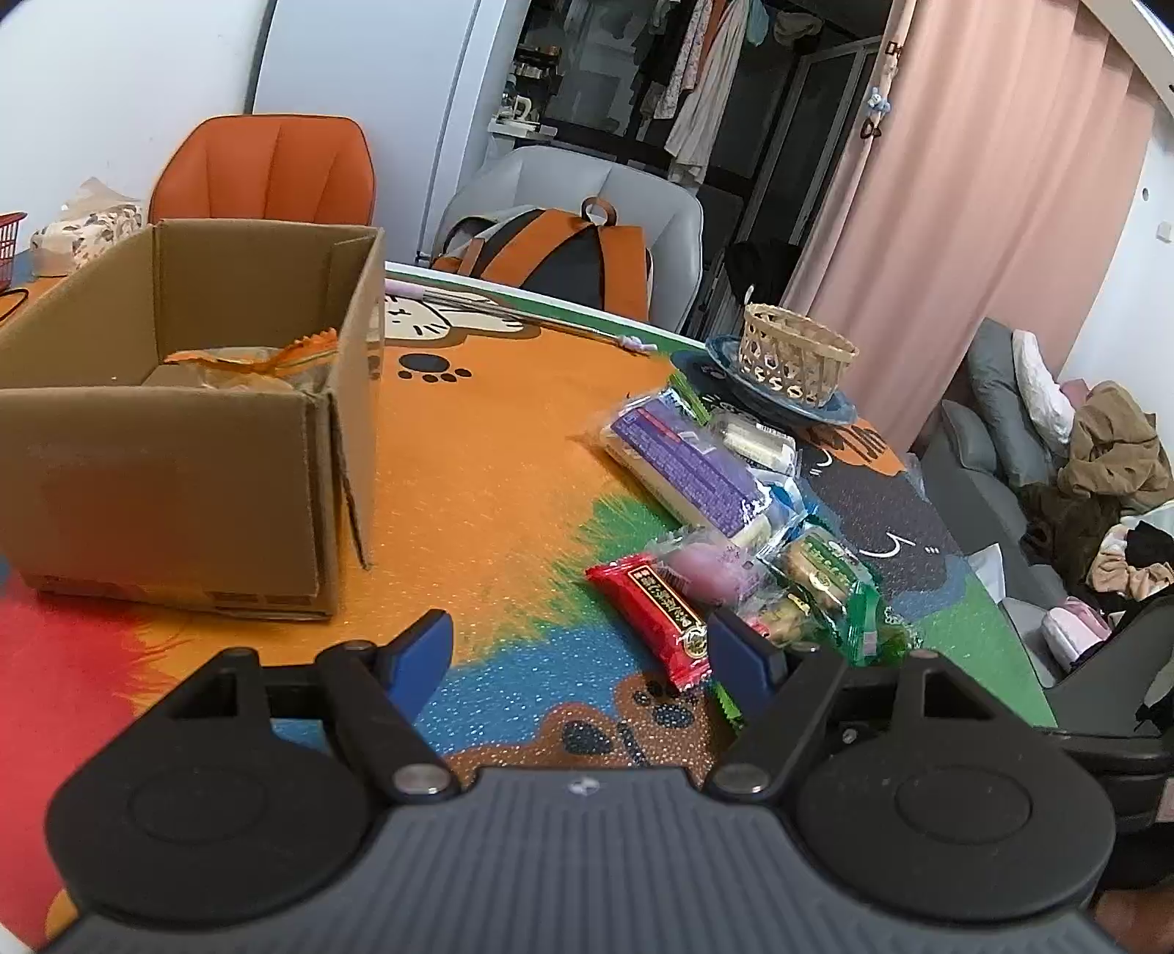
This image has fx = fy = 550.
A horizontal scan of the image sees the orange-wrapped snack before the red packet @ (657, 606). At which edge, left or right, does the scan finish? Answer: Right.
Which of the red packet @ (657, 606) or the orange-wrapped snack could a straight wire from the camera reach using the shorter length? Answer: The orange-wrapped snack.
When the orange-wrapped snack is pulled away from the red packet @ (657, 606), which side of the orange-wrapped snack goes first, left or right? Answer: Left.
